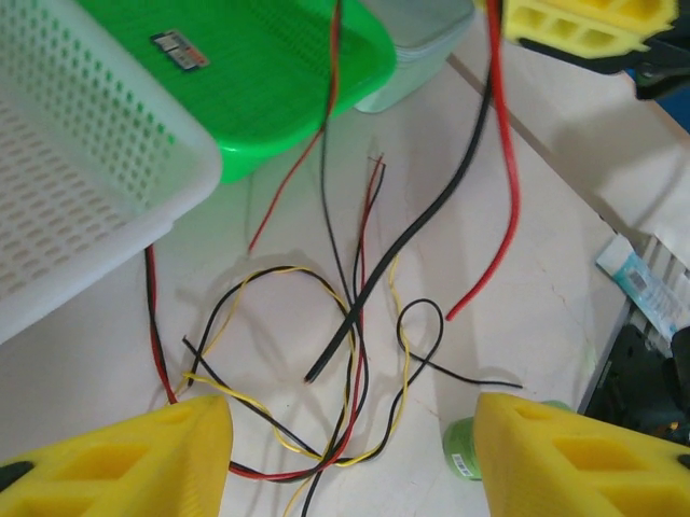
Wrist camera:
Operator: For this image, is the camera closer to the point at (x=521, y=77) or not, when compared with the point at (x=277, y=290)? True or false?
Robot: False.
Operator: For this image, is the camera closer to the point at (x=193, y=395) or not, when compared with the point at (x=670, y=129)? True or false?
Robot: True.
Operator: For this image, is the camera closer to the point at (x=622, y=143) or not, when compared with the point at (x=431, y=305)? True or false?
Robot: False.
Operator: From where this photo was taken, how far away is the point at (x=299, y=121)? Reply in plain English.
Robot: Roughly 33.0cm.
